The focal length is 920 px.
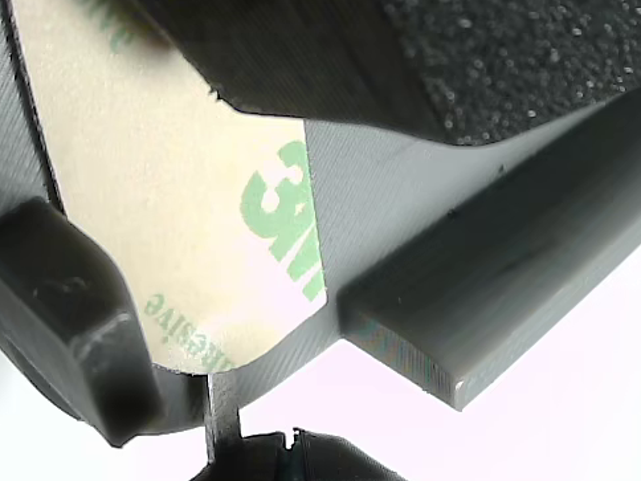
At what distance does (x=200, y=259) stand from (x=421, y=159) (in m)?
0.04

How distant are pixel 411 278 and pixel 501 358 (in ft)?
0.06

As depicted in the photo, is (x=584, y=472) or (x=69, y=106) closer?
(x=69, y=106)

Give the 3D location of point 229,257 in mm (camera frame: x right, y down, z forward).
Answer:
(-11, 2, 106)

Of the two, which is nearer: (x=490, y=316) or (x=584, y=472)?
(x=490, y=316)

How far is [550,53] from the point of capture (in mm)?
65

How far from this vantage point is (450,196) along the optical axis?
135 millimetres

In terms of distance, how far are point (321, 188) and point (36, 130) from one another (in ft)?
0.14

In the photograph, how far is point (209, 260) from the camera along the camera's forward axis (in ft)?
0.34

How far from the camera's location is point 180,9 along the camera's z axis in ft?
0.22

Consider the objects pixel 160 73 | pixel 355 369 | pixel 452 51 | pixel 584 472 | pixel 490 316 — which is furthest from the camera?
pixel 584 472

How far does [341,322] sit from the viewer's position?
0.13 m

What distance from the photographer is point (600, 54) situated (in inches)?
2.59

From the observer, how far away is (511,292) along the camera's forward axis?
0.12 metres

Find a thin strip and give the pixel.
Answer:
(221, 414)

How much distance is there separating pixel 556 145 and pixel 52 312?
0.10m

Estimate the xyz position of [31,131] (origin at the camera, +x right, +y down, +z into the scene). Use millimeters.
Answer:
(-27, -10, 80)

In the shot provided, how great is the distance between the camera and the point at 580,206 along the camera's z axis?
0.449 feet
